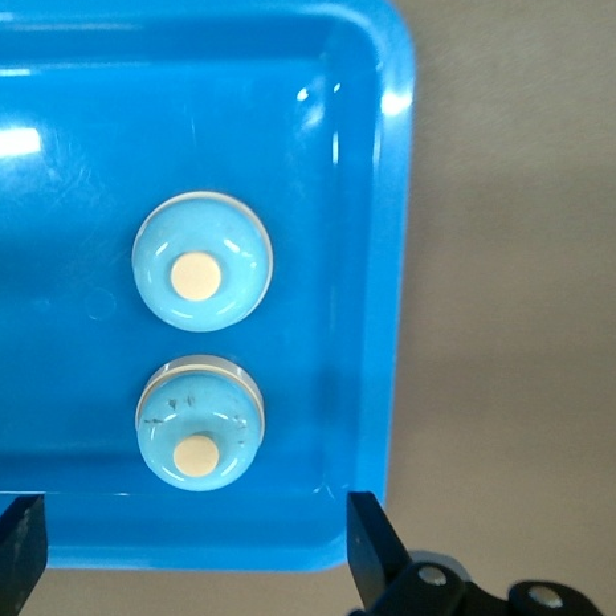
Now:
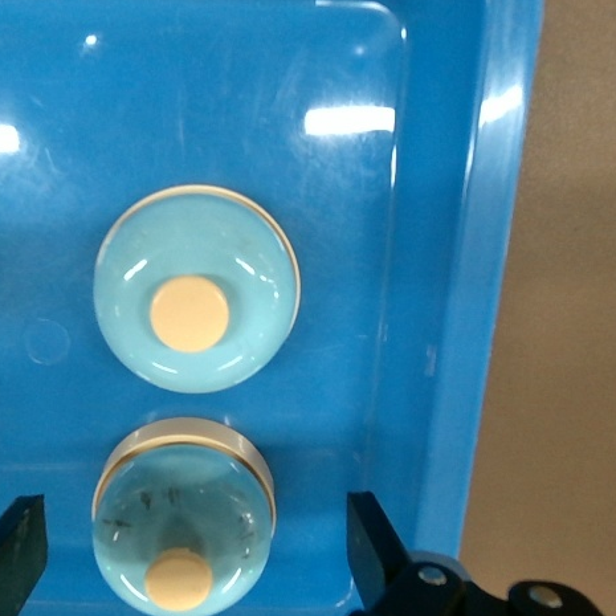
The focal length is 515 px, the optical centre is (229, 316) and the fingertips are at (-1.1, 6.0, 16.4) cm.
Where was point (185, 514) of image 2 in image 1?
[199, 413]
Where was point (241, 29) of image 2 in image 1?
[225, 82]
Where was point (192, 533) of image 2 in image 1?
[204, 425]
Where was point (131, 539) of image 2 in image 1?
[164, 431]
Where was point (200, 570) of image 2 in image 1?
[210, 448]
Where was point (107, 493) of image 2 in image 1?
[147, 402]
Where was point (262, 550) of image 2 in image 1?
[253, 439]
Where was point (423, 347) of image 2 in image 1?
[355, 298]
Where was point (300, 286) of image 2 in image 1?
[272, 257]
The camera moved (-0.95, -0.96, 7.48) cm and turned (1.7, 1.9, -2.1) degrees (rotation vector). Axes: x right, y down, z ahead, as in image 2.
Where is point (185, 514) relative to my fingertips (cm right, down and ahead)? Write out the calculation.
Same point in image 1: (199, 413)
Lens distortion: small
Corrected for the turn = (199, 413) rotated by (-1.7, -1.9, 2.1) degrees = (178, 428)
Shift in y = 428 - 514 = -86 px
Pixels from centre = 428 - 316 = 112 px
Depth = (focal length * move down - pixels from centre * move ahead) / shift = (515 * (-0.96) - 112 * 7.48) / (-86) = (-494.4 - 837.76) / (-86) = -1332.16 / (-86) = 15.5 cm
Right of the camera = (x - centre x) * depth / focal length = (185 - 229) * 15.5 / 515 = -1.3 cm
Down from the camera = (y - centre y) * depth / focal length = (514 - 316) * 15.5 / 515 = 6.0 cm
From the fingertips = (right, down, depth) - fingertips = (-1.3, 6.0, 15.5) - (-1.1, 6.0, 16.4) = (-0.2, 0.0, -0.9) cm
Is that point where the fingertips would close? yes
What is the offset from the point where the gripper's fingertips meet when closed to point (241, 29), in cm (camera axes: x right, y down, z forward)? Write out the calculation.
Same point in image 1: (225, 82)
Lens distortion: small
Corrected for the turn = (225, 82) rotated by (-1.7, -1.9, 2.1) degrees = (216, 100)
Shift in y = 100 - 29 = 71 px
Pixels from centre = 100 - 316 = -216 px
Depth = (focal length * move down - pixels from centre * move ahead) / shift = (515 * (-0.96) - (-216) * 7.48) / 71 = (-494.4 - (-1615.68)) / 71 = 1121.28 / 71 = 15.8 cm
Right of the camera = (x - centre x) * depth / focal length = (241 - 229) * 15.8 / 515 = 0.4 cm
Down from the camera = (y - centre y) * depth / focal length = (29 - 316) * 15.8 / 515 = -8.8 cm
From the fingertips = (right, down, depth) - fingertips = (0.4, -8.8, 15.8) - (-1.1, 6.0, 16.4) = (1.5, -14.8, -0.6) cm
Is that point where the fingertips would close? no
